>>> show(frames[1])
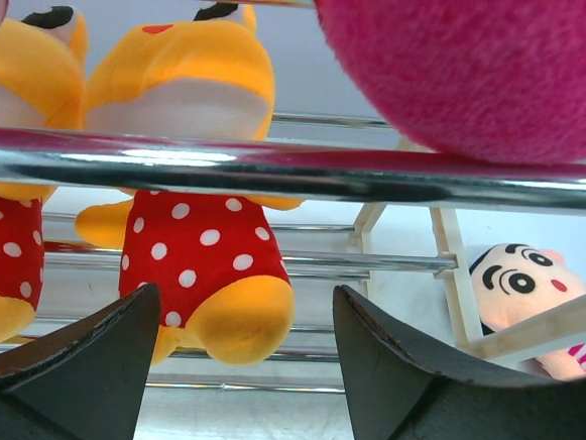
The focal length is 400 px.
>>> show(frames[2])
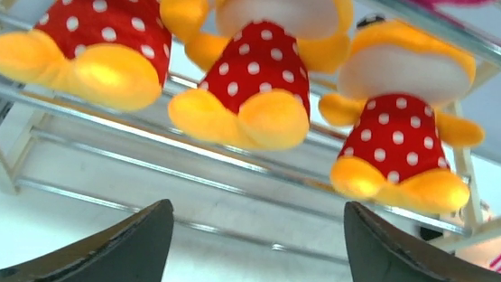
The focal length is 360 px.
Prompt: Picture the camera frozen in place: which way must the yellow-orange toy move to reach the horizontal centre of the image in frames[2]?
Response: left

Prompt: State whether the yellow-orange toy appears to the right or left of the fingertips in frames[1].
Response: left

